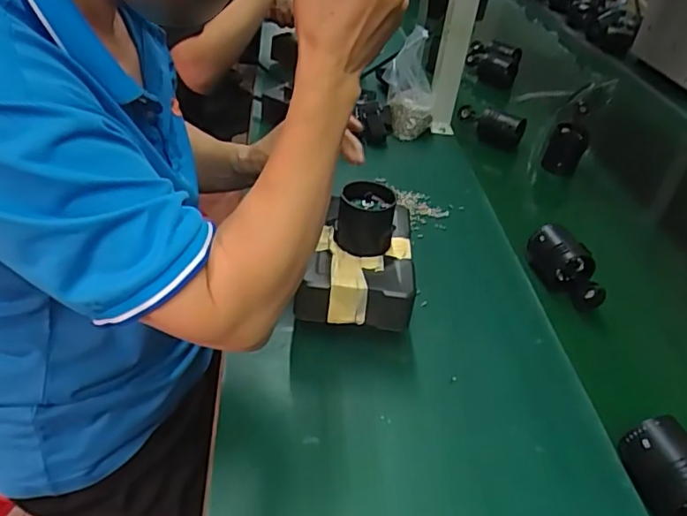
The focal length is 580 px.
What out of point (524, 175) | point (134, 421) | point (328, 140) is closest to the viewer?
point (328, 140)

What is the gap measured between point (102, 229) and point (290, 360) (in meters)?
0.231

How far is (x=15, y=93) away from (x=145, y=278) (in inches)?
5.69

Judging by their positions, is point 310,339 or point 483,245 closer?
point 310,339

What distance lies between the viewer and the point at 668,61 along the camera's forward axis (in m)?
1.527

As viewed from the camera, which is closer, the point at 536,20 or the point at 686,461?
the point at 686,461

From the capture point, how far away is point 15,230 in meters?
0.382

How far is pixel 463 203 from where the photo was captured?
0.832 m

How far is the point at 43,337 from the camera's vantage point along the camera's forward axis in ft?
1.780

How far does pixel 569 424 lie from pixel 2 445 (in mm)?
558

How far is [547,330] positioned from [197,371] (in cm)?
39.9

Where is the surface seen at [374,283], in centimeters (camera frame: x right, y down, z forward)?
(3.0, 2.4, 54.4)

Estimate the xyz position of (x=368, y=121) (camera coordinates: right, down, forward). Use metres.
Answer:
(0.042, -0.228, 0.963)

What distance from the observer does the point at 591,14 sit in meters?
1.830

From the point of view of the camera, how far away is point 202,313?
17.01 inches

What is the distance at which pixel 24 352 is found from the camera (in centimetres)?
54.0

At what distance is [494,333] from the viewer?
61.8 cm

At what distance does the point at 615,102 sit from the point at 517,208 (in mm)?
905

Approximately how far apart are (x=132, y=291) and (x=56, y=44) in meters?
0.182

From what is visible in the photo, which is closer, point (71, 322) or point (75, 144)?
point (75, 144)

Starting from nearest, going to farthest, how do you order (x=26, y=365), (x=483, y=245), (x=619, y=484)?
(x=619, y=484) → (x=26, y=365) → (x=483, y=245)

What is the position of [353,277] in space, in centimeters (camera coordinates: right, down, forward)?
(1.0, 1.9, 54.5)

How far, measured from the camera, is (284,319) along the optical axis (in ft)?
1.836
